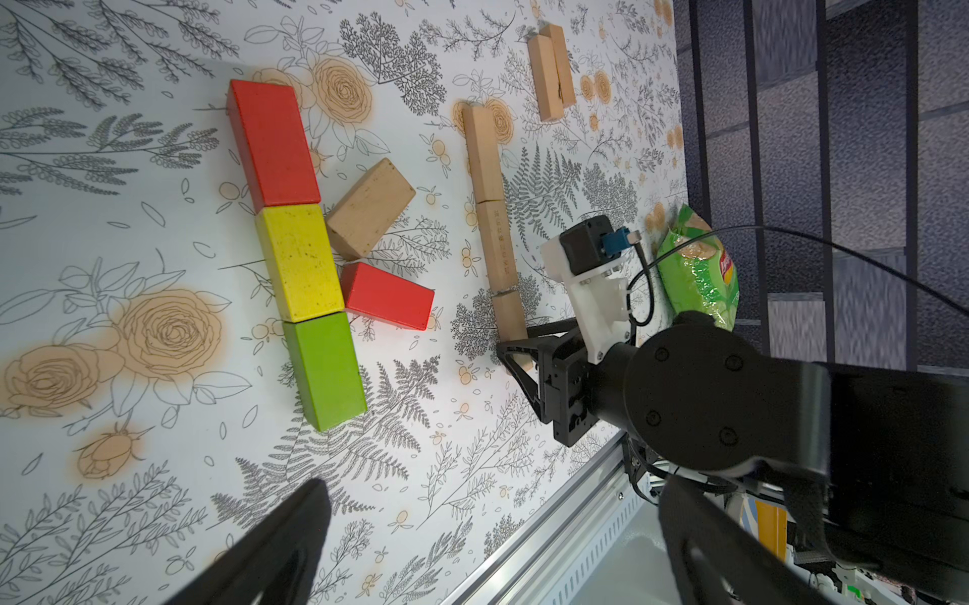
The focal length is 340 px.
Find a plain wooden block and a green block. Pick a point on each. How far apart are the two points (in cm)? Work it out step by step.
Plain wooden block: at (375, 202), depth: about 21.7 cm
Green block: at (318, 339), depth: about 19.4 cm
Gap in the image plane: about 8.3 cm
Depth gap = 21.7 - 19.4 = 2.3 cm
Distance = sqrt(gap in the image plane^2 + depth gap^2) = sqrt(8.3^2 + 2.3^2) = 8.6 cm
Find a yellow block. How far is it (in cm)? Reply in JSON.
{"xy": [290, 228], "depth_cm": 18.5}
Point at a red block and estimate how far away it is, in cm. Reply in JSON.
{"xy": [264, 110], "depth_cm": 17.8}
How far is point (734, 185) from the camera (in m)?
0.662
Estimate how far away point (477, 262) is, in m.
0.309
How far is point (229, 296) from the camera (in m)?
0.191
